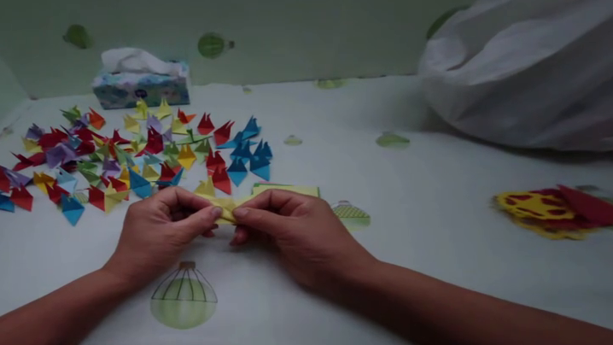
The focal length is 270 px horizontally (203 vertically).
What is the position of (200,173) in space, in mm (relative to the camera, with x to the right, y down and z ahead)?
(-137, -5, 363)

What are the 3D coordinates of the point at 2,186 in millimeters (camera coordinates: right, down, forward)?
(-402, 4, 254)

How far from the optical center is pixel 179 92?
0.505 m

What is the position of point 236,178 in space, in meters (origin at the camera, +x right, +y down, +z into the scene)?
(-0.085, 0.006, 0.363)

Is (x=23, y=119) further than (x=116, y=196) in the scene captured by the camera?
Yes

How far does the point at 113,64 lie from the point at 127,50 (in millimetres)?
39

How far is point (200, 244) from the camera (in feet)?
0.851

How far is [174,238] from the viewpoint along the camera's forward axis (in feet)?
0.614

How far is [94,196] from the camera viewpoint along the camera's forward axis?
278 millimetres

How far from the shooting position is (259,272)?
9.66 inches

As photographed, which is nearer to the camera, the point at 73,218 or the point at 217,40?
the point at 73,218

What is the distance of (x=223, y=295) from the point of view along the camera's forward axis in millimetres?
215

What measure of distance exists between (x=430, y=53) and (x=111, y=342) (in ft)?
1.727

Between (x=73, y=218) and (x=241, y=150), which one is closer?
(x=73, y=218)

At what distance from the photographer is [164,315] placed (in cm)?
18.4

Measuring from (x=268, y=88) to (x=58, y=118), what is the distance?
428mm

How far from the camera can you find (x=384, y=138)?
493 mm

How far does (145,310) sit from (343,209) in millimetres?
260

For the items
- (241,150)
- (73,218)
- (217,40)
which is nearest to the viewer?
(73,218)

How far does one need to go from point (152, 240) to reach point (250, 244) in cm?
11.4

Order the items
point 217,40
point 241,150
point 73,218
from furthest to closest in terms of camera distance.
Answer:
1. point 217,40
2. point 241,150
3. point 73,218

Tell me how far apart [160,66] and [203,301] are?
0.523m

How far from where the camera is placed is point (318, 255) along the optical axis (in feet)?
0.659
